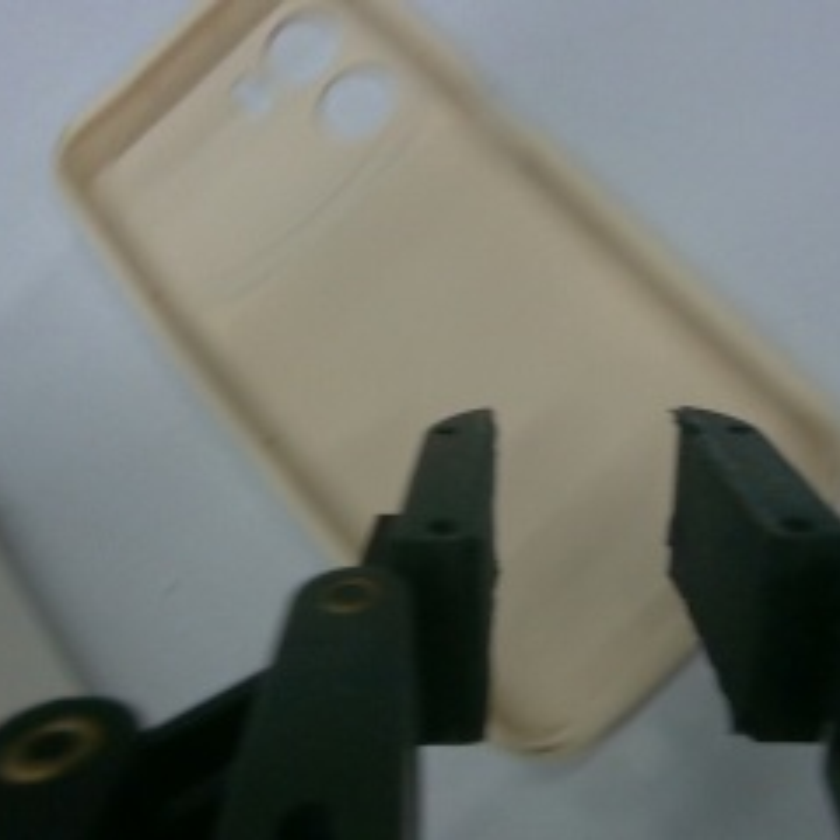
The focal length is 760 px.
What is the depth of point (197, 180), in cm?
16.8
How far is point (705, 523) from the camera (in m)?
0.088
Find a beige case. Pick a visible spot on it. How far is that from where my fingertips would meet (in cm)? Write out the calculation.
Where the fingertips would meet: at (588, 471), depth ≈ 11.4 cm
Beige case: at (393, 278), depth ≈ 15.4 cm
Ahead = object depth - fingertip depth = 15.4 - 11.4 = 4.0 cm
Right of the fingertips ≈ -3.6 cm
Down from the fingertips ≈ -3.6 cm
Distance = sqrt(ahead^2 + right^2 + down^2) = sqrt(4.0^2 + (-3.6)^2 + (-3.6)^2) = 6.5 cm
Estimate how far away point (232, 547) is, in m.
0.149
